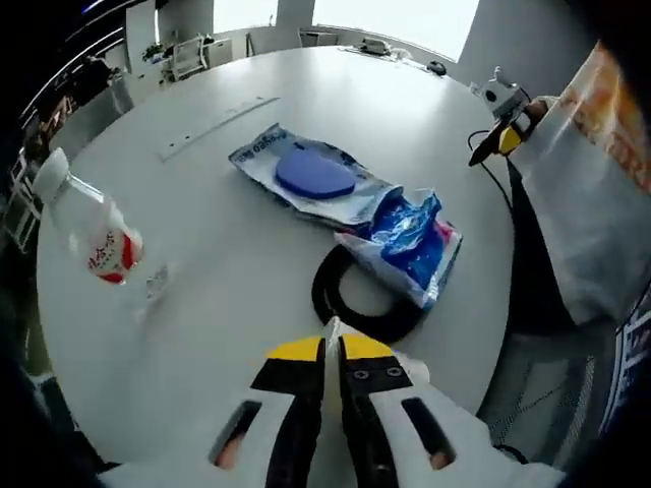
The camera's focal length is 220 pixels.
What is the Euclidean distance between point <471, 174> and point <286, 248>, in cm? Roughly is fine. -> roughly 38 centimetres
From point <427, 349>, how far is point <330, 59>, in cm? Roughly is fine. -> roughly 106 centimetres
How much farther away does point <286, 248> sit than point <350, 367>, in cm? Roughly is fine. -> roughly 14 centimetres
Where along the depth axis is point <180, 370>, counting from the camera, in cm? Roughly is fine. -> roughly 14 centimetres
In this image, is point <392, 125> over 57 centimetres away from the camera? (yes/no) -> no
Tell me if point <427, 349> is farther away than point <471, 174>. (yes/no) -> no
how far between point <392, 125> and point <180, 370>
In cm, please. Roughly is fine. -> roughly 52 centimetres
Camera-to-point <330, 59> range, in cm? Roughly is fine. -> roughly 70 centimetres
